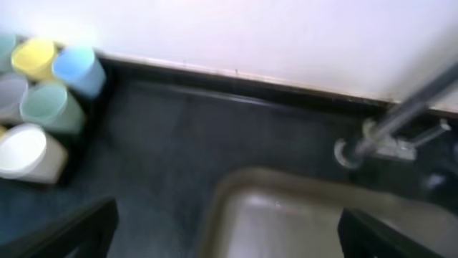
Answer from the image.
Prompt: How far left or right of the fingertips is the pale green cup at pixel 51,110?
Response: 31.5 cm to the left

Prompt: Would moving the gripper 40 cm in its pointing direction leave it still before the pale green cup at pixel 51,110? Reply YES or NO.
Response: NO

